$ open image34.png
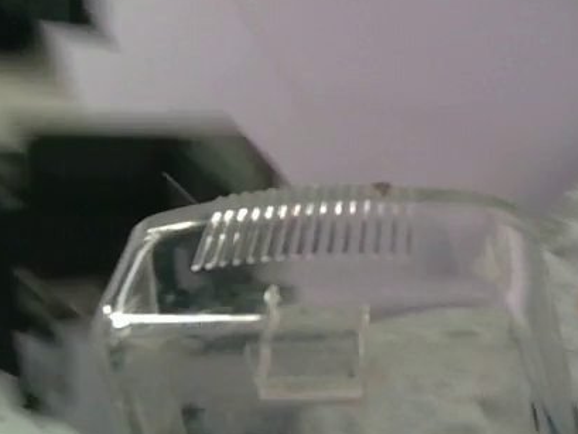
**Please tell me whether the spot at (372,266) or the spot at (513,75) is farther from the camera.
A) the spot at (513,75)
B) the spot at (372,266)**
A

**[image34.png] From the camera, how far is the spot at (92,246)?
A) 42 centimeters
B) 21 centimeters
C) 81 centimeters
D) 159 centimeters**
B

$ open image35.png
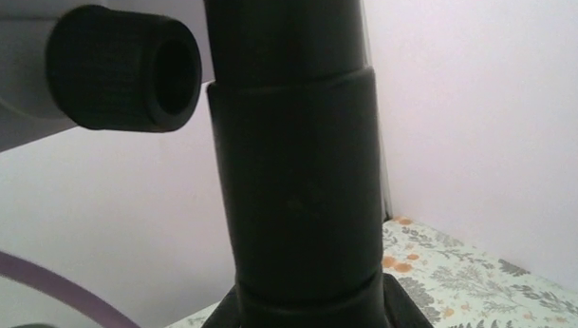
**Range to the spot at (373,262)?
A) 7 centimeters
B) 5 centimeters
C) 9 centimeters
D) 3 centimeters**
A

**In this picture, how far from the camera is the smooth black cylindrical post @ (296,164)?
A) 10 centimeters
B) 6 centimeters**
B

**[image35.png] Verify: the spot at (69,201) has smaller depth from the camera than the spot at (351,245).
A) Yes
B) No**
B

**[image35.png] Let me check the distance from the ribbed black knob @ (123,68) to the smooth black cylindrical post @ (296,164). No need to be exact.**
4 centimeters

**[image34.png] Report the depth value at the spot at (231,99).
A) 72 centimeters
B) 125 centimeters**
A

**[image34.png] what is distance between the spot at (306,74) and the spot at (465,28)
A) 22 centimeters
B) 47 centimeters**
A

